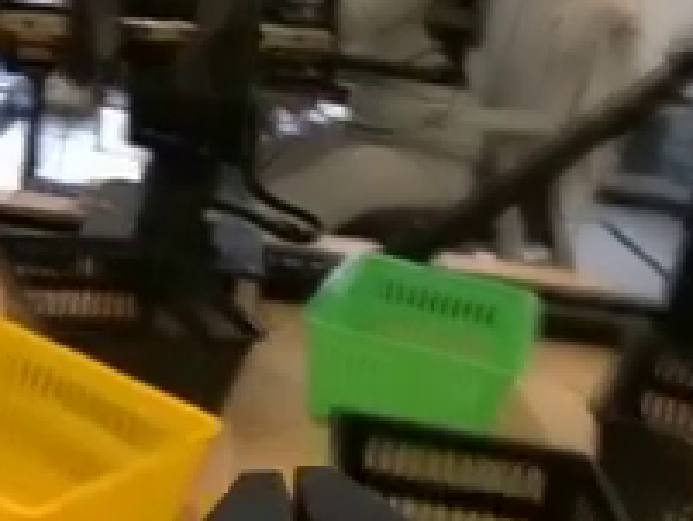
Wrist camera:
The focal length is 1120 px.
In this image, the depth of the spot at [598, 395] is roughly 65.4 cm.
Measured from the camera, the farther of the spot at [322, 194] and the spot at [74, 381] is the spot at [322, 194].
The distance from the spot at [322, 194] to the spot at [560, 401] is 147.0 cm.
The distance from the spot at [598, 395] to the spot at [443, 415] is 11.1 cm.
Seen from the camera, the spot at [443, 415] lies at a depth of 59.2 cm.
